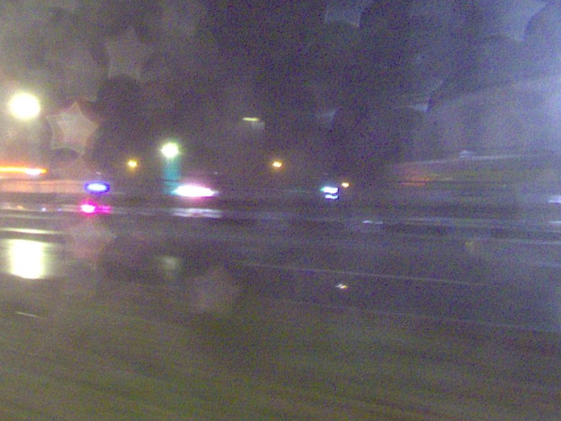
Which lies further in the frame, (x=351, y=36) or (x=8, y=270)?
(x=351, y=36)

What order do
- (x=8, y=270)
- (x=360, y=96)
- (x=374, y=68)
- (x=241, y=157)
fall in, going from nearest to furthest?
(x=8, y=270) < (x=374, y=68) < (x=360, y=96) < (x=241, y=157)

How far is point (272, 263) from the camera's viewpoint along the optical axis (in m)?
12.8

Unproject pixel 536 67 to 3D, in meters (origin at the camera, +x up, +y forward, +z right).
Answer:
(4.80, 26.72, 8.48)

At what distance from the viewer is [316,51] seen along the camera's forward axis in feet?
53.2

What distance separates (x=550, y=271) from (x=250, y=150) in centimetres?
2970

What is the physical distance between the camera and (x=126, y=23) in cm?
694

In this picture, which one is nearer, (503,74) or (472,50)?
(472,50)

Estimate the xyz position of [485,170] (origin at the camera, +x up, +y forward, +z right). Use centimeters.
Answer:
(139, 2709, 687)

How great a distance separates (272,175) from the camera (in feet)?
136

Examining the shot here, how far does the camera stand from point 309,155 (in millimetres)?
46815

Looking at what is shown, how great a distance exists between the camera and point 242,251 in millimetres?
14796

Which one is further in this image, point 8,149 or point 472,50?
point 472,50

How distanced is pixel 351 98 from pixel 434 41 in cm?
233

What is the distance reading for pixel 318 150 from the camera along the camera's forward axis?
4096 cm

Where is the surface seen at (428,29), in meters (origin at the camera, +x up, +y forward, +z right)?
(3.62, 15.55, 2.95)

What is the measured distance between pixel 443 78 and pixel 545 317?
193 inches

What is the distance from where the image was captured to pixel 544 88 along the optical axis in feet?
88.6

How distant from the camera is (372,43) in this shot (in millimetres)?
15767

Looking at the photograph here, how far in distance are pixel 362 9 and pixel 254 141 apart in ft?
85.2

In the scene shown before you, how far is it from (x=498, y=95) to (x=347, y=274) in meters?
18.6

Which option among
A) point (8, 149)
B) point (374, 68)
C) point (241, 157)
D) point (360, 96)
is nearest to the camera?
point (8, 149)

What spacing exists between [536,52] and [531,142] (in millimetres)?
3040
